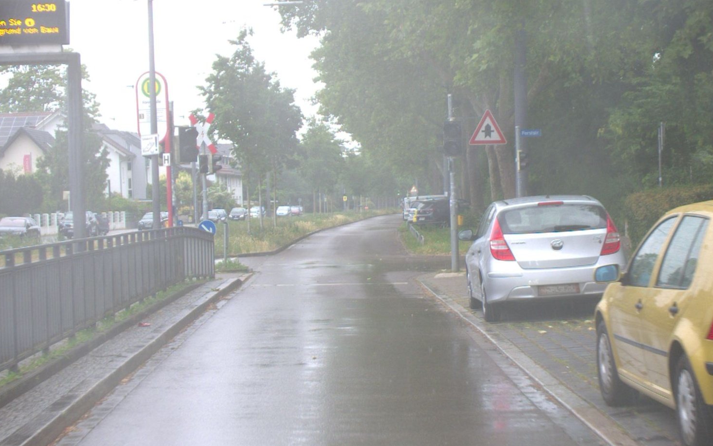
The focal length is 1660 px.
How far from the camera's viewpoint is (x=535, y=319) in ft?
64.3

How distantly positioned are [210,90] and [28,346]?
3725 cm

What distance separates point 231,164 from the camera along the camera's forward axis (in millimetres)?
49625

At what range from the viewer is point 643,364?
10.7 m

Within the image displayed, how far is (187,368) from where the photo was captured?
50.5 ft

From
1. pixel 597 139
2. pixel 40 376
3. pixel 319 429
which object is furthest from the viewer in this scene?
pixel 597 139

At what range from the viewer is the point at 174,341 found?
57.9 ft

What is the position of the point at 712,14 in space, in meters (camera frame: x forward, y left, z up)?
(25.81, -5.52, 3.21)

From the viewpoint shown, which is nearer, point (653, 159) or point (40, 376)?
point (40, 376)

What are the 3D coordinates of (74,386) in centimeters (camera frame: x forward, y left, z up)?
(1294, 221, -127)

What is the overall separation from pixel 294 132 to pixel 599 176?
12.5 metres

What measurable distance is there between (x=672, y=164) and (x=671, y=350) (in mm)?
41814

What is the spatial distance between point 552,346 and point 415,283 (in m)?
14.9

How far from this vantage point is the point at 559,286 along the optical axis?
19.3 m

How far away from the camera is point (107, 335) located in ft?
54.1

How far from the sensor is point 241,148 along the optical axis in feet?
163

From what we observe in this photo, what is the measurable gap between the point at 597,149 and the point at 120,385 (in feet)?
154

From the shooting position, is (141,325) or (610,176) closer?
(141,325)

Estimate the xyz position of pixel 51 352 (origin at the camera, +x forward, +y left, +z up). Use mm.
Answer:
(13484, 2491, -1053)

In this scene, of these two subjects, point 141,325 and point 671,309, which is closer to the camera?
point 671,309

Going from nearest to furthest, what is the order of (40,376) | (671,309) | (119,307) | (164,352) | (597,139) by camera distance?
(671,309)
(40,376)
(164,352)
(119,307)
(597,139)

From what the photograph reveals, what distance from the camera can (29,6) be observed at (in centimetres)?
1657

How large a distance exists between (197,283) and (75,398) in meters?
14.2
